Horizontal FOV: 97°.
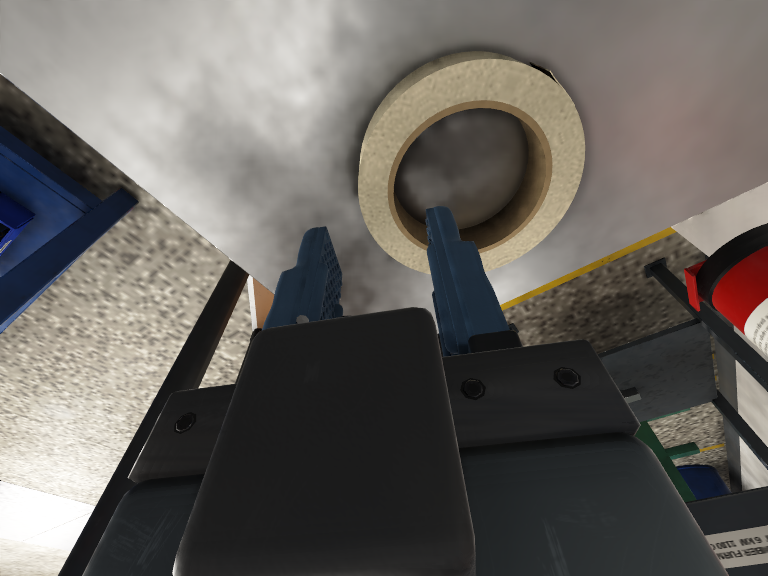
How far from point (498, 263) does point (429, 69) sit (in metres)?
0.109

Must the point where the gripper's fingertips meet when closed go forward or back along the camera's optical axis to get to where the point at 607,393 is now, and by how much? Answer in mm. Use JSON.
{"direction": "back", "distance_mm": 95}

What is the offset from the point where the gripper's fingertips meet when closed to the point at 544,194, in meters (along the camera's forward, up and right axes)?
(0.020, 0.028, 0.084)

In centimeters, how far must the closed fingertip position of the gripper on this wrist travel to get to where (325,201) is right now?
6.6

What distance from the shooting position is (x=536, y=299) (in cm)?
138.2

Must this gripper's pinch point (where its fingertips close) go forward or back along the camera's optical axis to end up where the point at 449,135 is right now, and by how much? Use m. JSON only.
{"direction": "forward", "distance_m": 0.024}

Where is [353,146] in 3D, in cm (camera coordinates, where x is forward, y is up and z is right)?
(18.4, 7.6, -1.6)

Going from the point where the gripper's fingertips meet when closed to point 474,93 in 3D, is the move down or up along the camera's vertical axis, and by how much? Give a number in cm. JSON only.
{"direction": "up", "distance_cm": 6.3}

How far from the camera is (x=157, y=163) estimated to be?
188mm

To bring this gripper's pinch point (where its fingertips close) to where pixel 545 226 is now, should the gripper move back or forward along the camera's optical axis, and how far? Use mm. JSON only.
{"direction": "forward", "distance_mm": 32}

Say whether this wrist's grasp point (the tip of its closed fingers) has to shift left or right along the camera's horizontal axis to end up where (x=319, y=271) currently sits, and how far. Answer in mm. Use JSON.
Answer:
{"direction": "left", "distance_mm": 22}

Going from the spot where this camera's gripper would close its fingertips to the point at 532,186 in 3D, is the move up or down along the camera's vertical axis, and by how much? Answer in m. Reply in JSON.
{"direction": "up", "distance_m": 0.035}

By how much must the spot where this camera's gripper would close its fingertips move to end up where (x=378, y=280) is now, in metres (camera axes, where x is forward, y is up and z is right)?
(0.087, -0.015, -0.003)

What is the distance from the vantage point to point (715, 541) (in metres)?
0.783

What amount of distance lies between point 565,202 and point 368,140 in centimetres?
10.7

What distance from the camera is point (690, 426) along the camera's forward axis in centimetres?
209.5

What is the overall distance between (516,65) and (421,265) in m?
0.106

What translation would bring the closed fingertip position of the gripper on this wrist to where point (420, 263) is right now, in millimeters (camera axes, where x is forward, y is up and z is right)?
(47, -6, 23)

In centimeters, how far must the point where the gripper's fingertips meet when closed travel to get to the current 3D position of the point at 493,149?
8.7

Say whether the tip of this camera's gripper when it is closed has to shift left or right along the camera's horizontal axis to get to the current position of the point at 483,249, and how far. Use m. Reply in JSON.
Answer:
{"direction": "right", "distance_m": 0.059}
